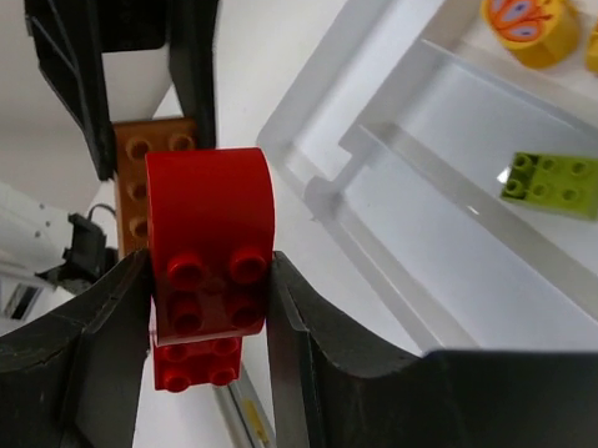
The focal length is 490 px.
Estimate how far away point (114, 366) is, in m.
0.094
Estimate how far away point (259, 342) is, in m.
0.467
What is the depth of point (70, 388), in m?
0.070
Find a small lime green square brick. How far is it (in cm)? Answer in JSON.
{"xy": [564, 185], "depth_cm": 27.5}
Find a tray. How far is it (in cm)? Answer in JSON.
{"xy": [396, 132], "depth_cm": 40.6}
